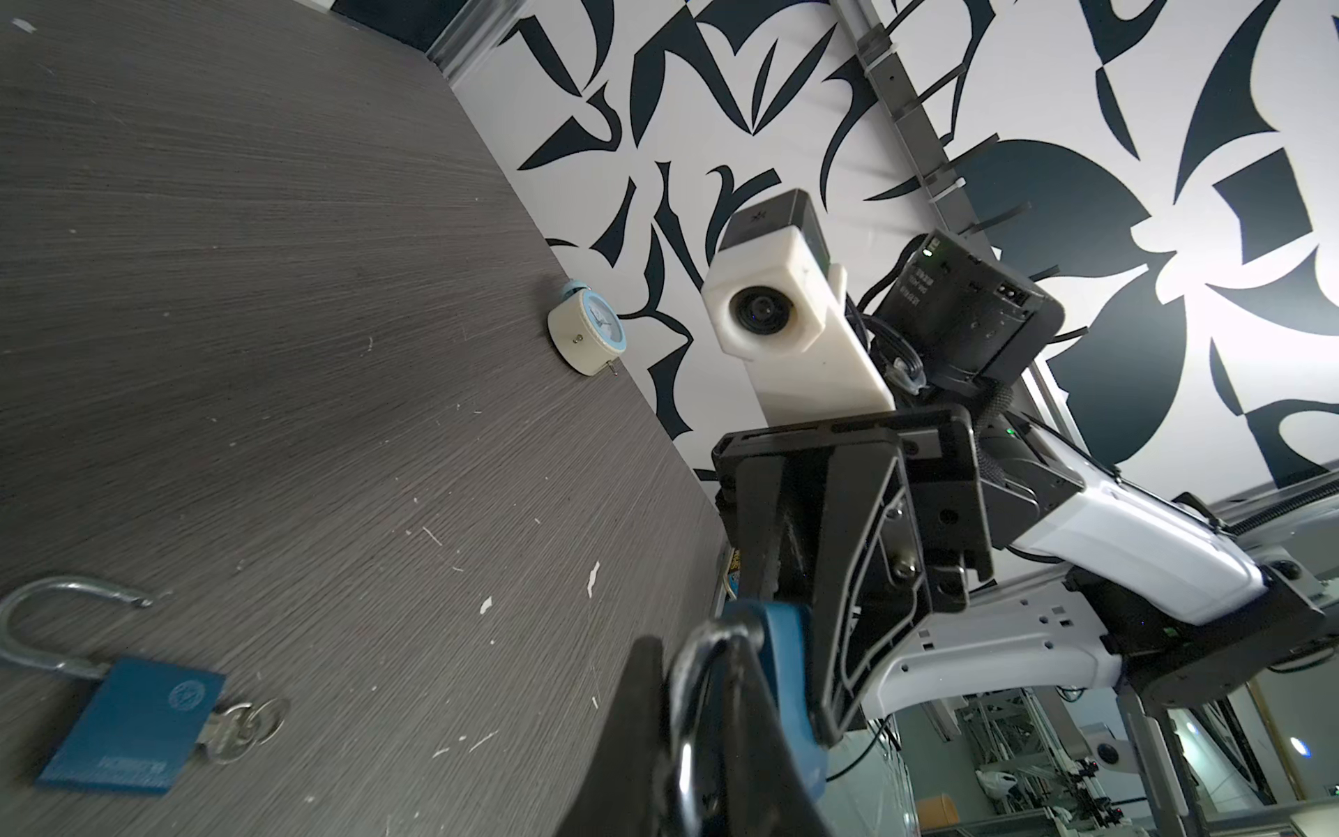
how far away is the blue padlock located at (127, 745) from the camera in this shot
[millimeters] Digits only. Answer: 167
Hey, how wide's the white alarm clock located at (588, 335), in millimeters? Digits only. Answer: 81
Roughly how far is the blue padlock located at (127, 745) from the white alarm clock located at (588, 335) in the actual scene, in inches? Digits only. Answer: 15.7
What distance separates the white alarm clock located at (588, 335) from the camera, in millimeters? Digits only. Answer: 509
